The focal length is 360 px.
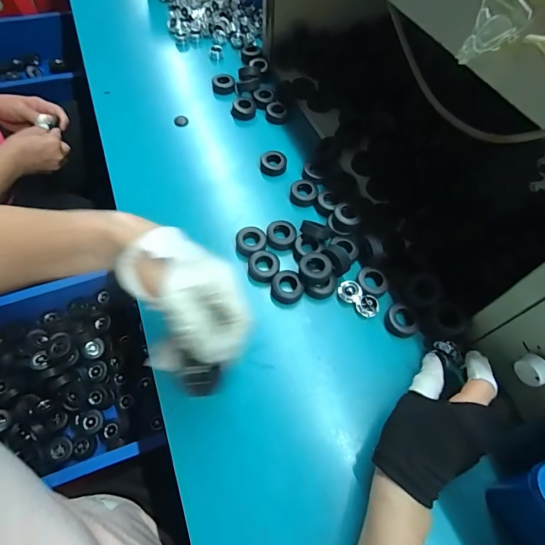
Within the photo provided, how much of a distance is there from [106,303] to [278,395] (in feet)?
1.375

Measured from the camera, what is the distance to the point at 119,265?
0.268 m

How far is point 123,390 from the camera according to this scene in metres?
0.606

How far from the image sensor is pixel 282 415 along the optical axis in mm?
361

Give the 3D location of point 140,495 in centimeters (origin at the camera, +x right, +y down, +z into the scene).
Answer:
(-17.2, 28.9, 46.4)

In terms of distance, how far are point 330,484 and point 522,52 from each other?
36.1 cm

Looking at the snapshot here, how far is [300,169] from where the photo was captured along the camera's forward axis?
0.506 m

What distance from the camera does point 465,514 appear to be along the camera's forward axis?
32.3cm

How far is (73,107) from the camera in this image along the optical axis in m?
0.798

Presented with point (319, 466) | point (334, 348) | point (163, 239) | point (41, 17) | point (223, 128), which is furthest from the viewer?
point (41, 17)

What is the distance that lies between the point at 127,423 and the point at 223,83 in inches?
22.67

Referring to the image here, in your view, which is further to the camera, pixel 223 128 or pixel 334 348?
pixel 223 128

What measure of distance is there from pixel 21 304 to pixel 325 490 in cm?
57.4

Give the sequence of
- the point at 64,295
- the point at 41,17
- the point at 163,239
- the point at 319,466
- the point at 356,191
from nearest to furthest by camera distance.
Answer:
the point at 163,239
the point at 319,466
the point at 356,191
the point at 64,295
the point at 41,17

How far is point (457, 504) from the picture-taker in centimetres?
33.0

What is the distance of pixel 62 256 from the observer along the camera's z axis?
29.7 cm

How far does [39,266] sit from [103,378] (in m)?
0.366

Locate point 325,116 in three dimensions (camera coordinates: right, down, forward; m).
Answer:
(0.081, -0.241, 0.551)

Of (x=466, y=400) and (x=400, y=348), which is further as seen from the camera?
(x=400, y=348)

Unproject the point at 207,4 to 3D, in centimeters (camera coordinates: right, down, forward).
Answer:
(-12.4, -50.9, 68.0)

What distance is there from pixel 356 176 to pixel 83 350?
1.700ft

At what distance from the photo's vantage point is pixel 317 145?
0.519 meters

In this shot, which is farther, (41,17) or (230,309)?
(41,17)
